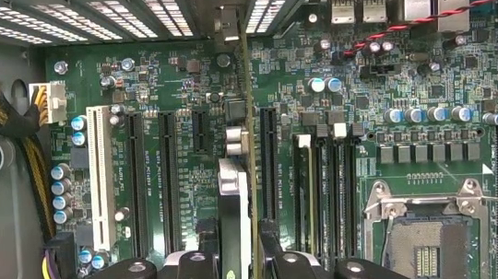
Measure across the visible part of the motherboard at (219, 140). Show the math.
Real span ≈ 27.5 cm
Opposite edges: (51, 129), (496, 160)
Span in the image = √((496 − 51)² + (160 − 129)²) = 446 px
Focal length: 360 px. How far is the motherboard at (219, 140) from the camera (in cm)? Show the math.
Depth = focal length × real span / span in the image = 360 × 27.5 / 446 = 22.2 cm
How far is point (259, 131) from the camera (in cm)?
22.0
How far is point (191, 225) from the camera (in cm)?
22.6
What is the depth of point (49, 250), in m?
0.208
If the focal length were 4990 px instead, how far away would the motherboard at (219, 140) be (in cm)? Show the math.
Depth = focal length × real span / span in the image = 4990 × 27.5 / 446 = 307.7 cm
